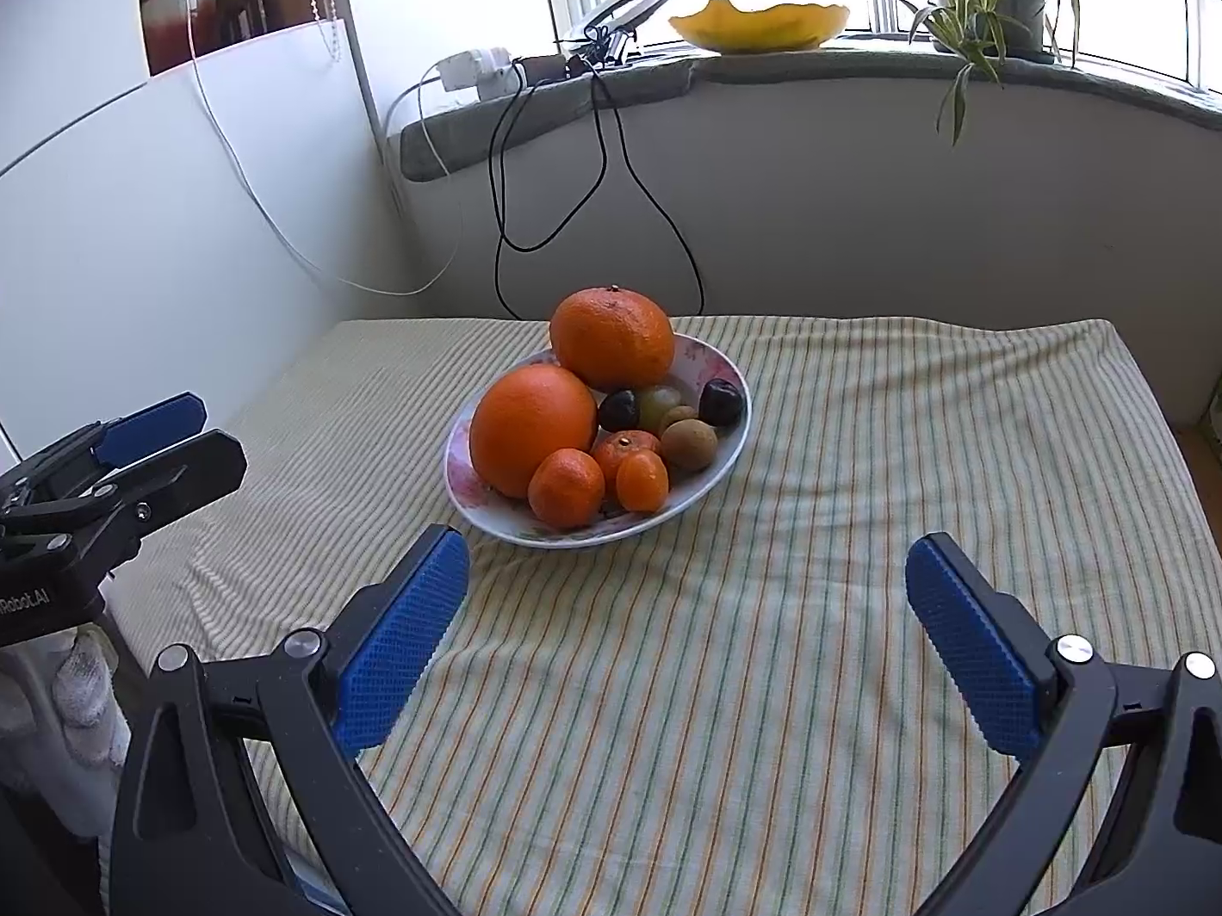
Any idea how far the flowered white plate located at (697,362) is from the tiny orange fruit located at (567,482) (cm)? -> around 13 cm
The dark round fruit located at (721,400) to the striped cloth located at (702,734), how far (cm)? -> around 16 cm
To pick up the tiny orange fruit located at (567,482), how wide is it across (cm)? -> around 3 cm
Is the striped cloth nearer to the camera than the flowered white plate, or the other way round? -> the striped cloth
